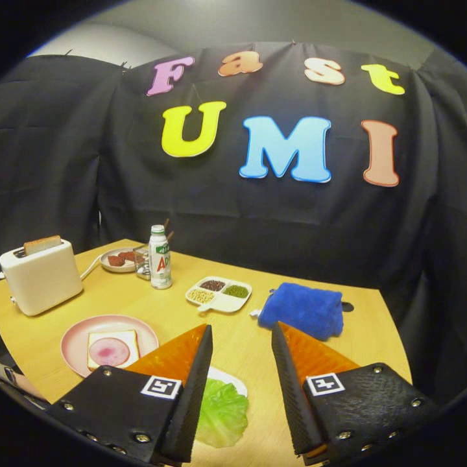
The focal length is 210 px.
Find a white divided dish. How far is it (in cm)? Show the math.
Position in the image: (218, 294)
Edges: (186, 293), (249, 295)
Size in pixels = √((249 - 186)² + (295 - 293)²) = 63 px
Physical size ≈ 17.3 cm
Distance from the camera = focal length · physical size / size in pixels = 210 · 17.3 / 63 = 57.7 cm
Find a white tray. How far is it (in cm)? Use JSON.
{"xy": [231, 378], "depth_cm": 28.8}
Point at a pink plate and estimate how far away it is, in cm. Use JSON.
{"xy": [78, 337], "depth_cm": 29.7}
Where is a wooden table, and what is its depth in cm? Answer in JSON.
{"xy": [185, 305], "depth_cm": 52.0}
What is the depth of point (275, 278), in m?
0.700
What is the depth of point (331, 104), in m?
0.613
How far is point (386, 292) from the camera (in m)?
0.736
